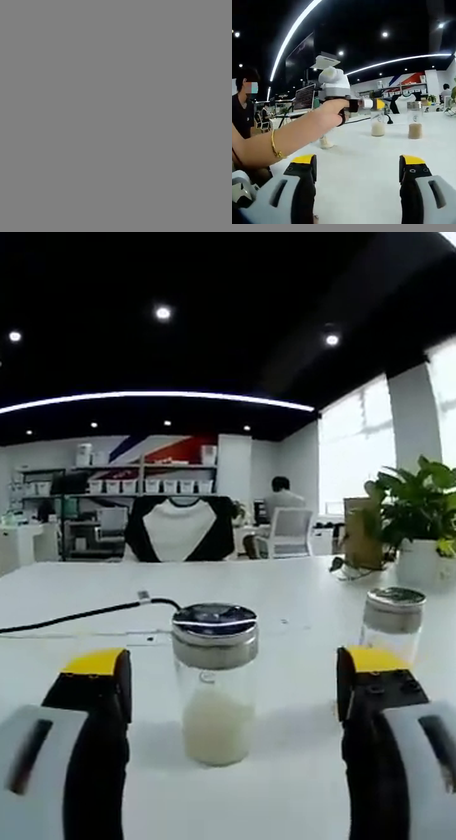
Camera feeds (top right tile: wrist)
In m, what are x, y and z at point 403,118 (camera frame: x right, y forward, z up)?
(0.474, 0.682, -0.051)

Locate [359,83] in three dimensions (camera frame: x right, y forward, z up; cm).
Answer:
(90.9, 570.4, 172.6)

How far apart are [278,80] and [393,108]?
5.406 meters

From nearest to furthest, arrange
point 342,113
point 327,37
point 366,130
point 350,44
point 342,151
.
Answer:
point 342,113 → point 342,151 → point 366,130 → point 327,37 → point 350,44

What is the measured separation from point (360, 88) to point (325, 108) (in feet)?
18.755

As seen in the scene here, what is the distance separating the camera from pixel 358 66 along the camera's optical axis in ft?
14.050

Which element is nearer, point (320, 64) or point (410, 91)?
point (320, 64)

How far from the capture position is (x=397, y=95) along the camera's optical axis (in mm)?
1210

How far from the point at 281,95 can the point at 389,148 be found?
6.705m

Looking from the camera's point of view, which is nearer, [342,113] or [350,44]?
[342,113]

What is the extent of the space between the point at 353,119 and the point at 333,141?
64.3 cm

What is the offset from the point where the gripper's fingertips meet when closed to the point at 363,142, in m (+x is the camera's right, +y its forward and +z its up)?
(0.037, 0.196, -0.048)

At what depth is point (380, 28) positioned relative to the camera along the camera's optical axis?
1.803 meters

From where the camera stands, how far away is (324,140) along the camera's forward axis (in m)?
0.291

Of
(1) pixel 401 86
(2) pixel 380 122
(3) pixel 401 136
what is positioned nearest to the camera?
(3) pixel 401 136

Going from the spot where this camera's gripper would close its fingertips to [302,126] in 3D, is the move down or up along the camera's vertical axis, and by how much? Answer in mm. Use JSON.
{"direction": "up", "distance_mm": 29}

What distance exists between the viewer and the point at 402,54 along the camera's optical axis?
2971 mm

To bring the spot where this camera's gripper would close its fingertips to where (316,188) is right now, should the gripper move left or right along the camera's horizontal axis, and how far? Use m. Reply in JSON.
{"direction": "left", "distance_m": 0.078}

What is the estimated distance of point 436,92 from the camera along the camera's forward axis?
2.971 m

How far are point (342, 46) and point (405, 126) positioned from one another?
10.902 ft

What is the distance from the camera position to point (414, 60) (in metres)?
3.207

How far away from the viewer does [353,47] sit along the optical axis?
288.4cm

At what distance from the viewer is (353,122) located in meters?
0.754

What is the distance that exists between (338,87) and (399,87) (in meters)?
5.143

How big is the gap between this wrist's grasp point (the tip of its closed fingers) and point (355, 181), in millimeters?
62

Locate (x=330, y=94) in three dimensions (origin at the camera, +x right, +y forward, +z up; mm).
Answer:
(-31, 219, 40)

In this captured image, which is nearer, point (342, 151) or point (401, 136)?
point (342, 151)
